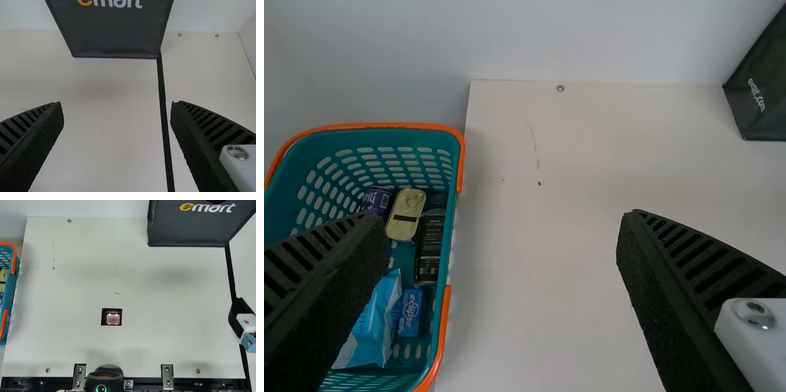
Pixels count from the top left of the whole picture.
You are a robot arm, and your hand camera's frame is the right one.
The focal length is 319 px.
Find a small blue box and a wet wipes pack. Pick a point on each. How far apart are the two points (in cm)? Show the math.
Small blue box: pixel (411, 313), depth ≈ 52.1 cm
Wet wipes pack: pixel (370, 327), depth ≈ 48.6 cm
Gap across the image ≈ 5.1 cm
Depth gap = 52.1 - 48.6 = 3.5 cm
Straight-line distance = √(gap across the image² + depth gap²) = √(5.1² + 3.5²) = 6.2 cm
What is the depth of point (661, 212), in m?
0.486
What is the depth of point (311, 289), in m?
0.076
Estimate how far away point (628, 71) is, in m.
0.590
